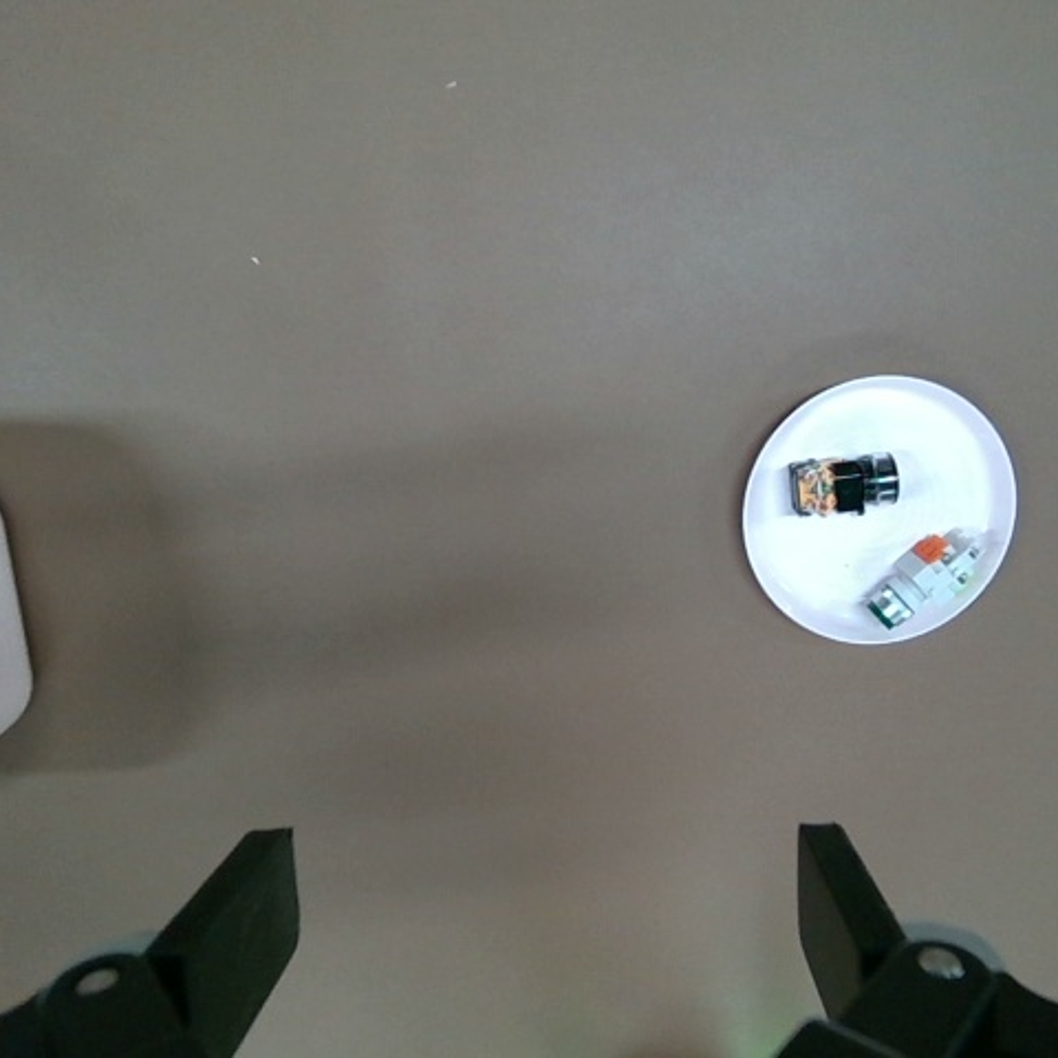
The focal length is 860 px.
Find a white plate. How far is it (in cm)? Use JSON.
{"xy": [821, 567], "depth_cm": 59.4}
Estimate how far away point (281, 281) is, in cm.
55.3
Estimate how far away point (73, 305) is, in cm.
55.5
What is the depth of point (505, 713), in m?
0.62
